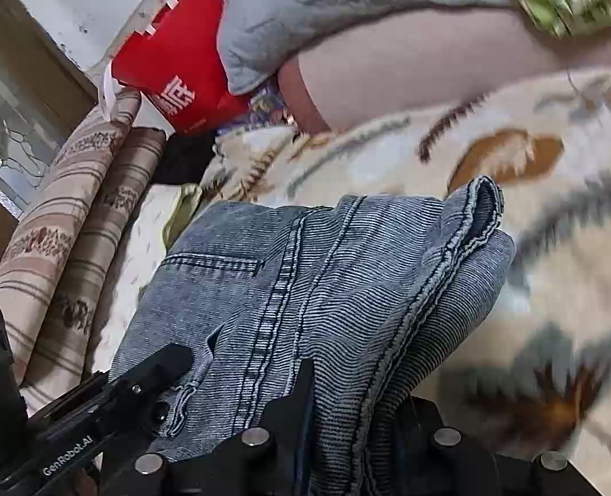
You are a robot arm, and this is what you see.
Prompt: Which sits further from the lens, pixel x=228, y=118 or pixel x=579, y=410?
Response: pixel x=228, y=118

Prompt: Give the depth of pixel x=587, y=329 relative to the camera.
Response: around 183 mm

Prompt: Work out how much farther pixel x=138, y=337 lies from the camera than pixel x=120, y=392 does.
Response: around 46 mm

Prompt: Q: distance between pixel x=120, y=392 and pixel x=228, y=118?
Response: around 752 mm

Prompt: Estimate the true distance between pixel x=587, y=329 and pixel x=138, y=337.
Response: around 306 mm

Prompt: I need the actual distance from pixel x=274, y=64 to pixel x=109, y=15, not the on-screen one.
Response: around 844 mm

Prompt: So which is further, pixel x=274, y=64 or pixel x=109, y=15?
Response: pixel x=109, y=15

